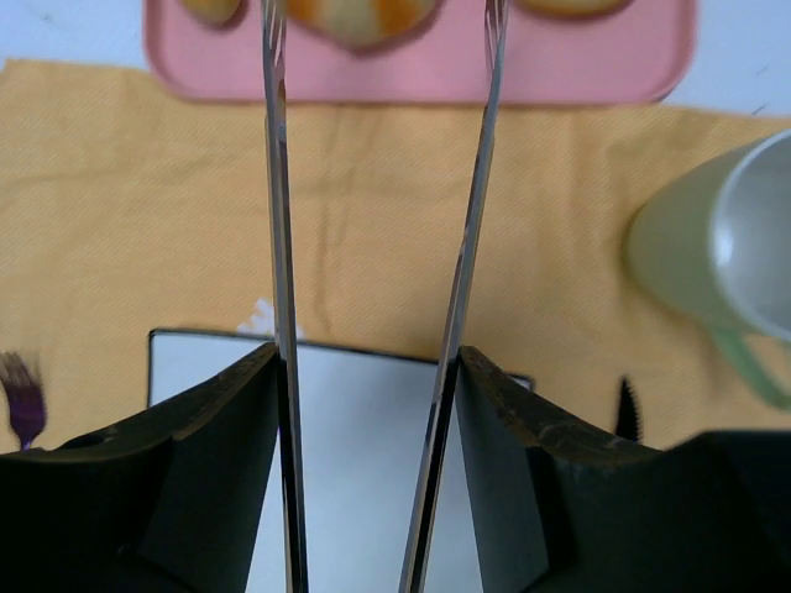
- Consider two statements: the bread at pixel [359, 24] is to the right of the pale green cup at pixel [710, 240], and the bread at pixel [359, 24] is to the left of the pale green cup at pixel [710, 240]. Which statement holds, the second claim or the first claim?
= the second claim
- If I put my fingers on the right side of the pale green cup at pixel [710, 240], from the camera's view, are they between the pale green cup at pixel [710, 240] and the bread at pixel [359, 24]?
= no
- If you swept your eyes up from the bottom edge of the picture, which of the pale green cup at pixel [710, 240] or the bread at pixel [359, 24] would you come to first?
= the pale green cup
